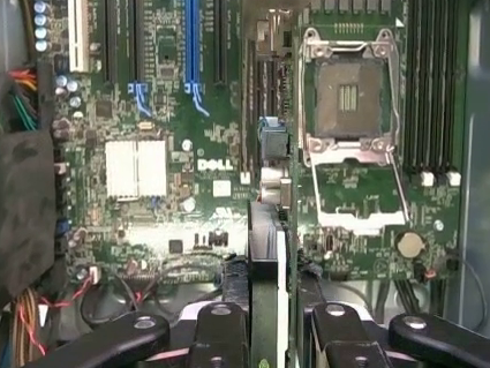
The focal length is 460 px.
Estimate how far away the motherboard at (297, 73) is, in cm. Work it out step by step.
Actual size ≈ 30.1 cm
Opposite edges: (56, 78), (463, 71)
Apparent size = sqrt((463 - 56)^2 + (78 - 71)^2) = 407 px
Distance = focal length * actual size / apparent size = 460 * 30.1 / 407 = 34.0 cm
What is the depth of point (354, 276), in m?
0.356
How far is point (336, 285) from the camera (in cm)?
36.2
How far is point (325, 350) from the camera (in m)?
0.088
